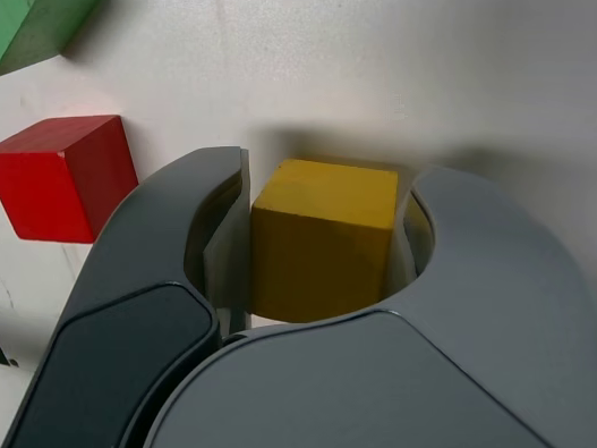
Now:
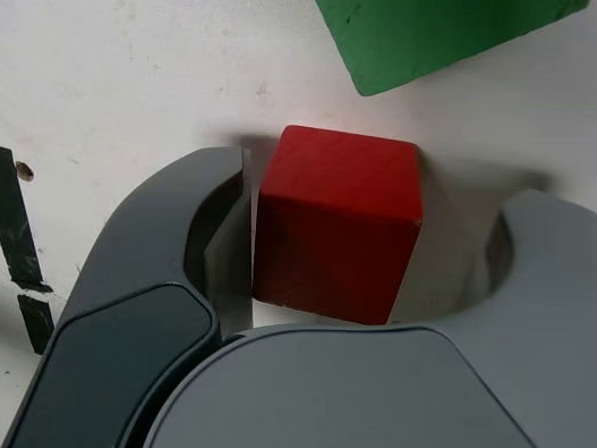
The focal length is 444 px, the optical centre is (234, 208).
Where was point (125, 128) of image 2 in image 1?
out of view
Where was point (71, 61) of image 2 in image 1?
out of view
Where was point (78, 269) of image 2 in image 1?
out of view
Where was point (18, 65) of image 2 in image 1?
out of view
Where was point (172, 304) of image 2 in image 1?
on the gripper
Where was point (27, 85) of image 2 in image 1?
out of view
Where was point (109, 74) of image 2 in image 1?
out of view
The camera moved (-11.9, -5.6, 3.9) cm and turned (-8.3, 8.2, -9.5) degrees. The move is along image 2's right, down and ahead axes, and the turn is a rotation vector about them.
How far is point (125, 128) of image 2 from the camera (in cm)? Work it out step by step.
In image 1: out of view, so can't triangulate
Depth: about 15.6 cm
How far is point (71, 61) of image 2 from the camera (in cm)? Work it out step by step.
In image 1: out of view, so can't triangulate
Depth: about 14.6 cm
